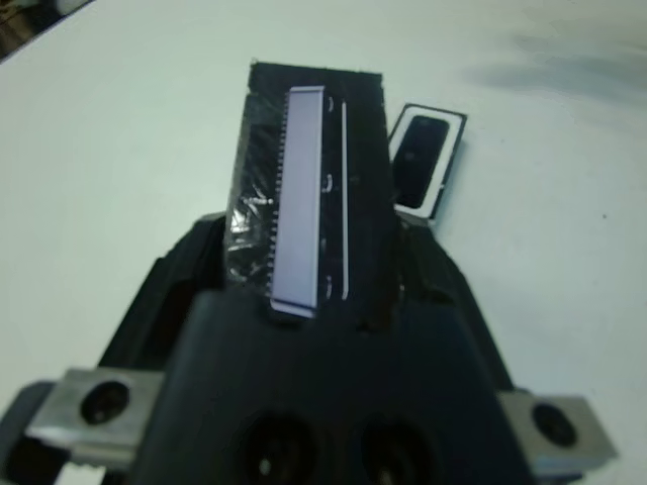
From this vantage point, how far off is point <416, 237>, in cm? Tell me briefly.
The range from the camera to point <416, 237> is 9.1 centimetres.

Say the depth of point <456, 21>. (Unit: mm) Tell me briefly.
Point <456, 21> appears at a camera distance of 339 millimetres.

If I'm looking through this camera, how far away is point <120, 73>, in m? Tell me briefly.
Along the camera's viewing axis, point <120, 73> is 0.348 metres out.

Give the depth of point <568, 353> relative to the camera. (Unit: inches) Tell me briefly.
In camera coordinates, point <568, 353> has a depth of 6.4 inches.

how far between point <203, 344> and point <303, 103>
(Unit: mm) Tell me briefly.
In the real scene, point <203, 344> and point <303, 103> are separated by 93 millimetres, point to point.

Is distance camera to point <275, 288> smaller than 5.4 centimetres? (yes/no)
no

